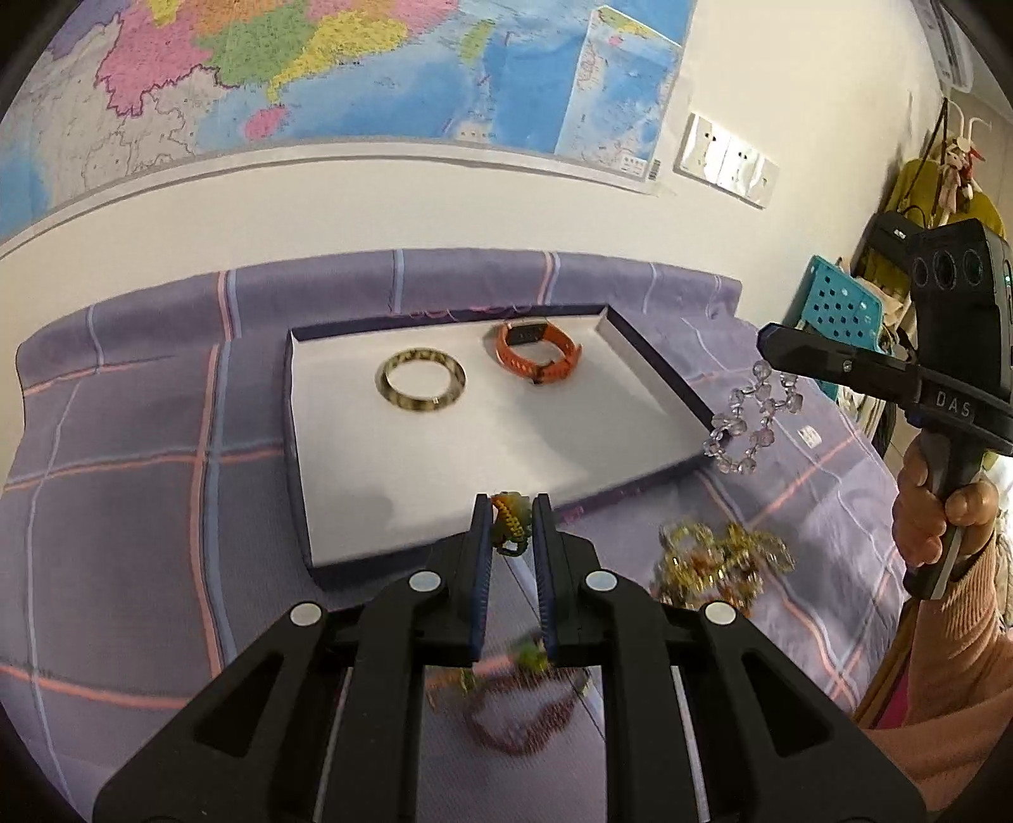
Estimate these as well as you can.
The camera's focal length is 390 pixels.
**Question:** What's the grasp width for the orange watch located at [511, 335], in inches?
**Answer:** 2.7 in

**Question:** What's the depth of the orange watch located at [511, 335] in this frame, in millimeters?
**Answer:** 326 mm

